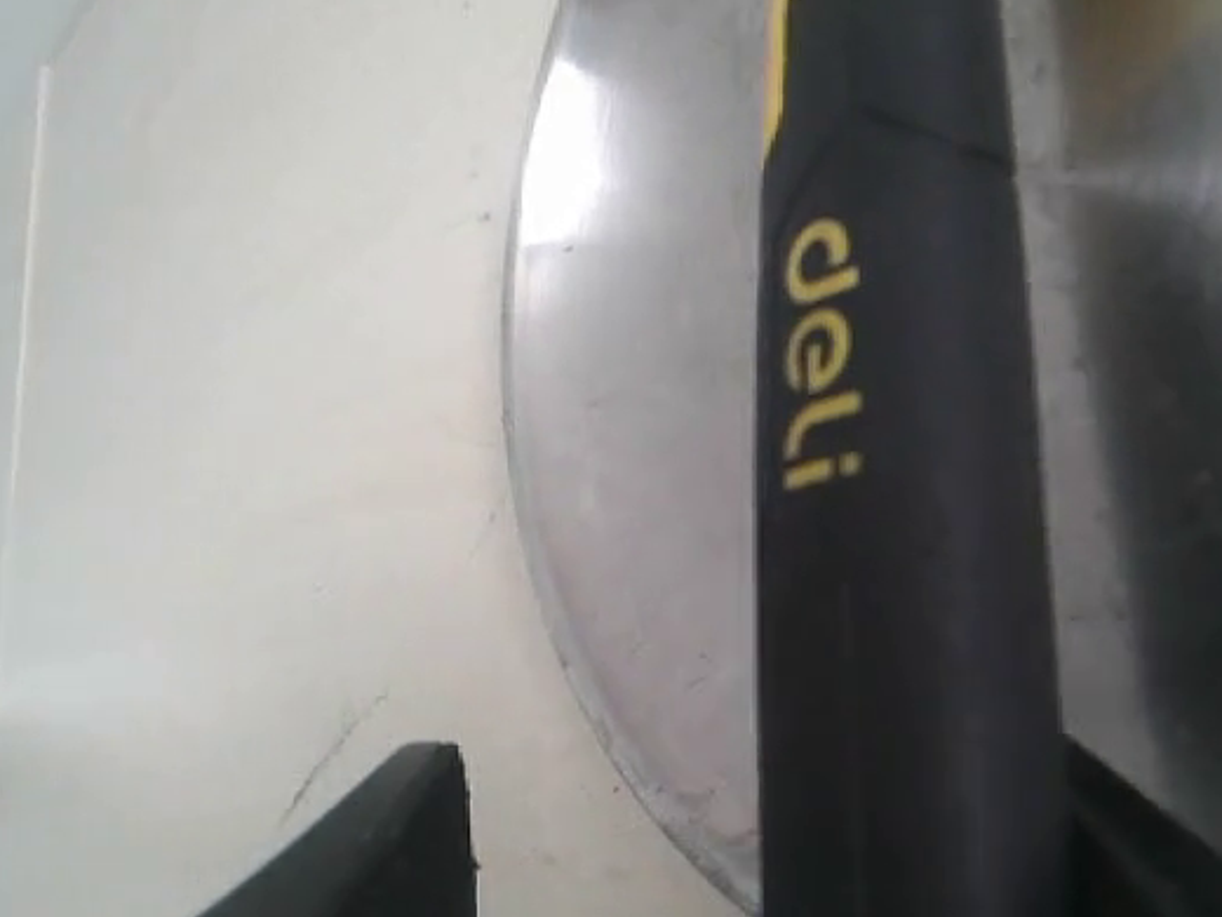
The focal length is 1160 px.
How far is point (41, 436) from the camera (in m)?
0.541
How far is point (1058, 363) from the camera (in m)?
0.144
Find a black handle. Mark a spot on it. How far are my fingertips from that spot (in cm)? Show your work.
Where the fingertips would meet: pixel (737, 825), depth ~ 12.0 cm
Black handle: pixel (903, 567), depth ~ 9.3 cm
Forward = object depth - fingertip depth = 9.3 - 12.0 = -2.7 cm
Right of the fingertips ~ 1.3 cm
Down from the fingertips ~ -2.8 cm
Total distance = sqrt(forward**2 + right**2 + down**2) = sqrt((-2.7)**2 + 1.3**2 + (-2.8)**2) = 4.1 cm
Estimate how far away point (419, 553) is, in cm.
26.6
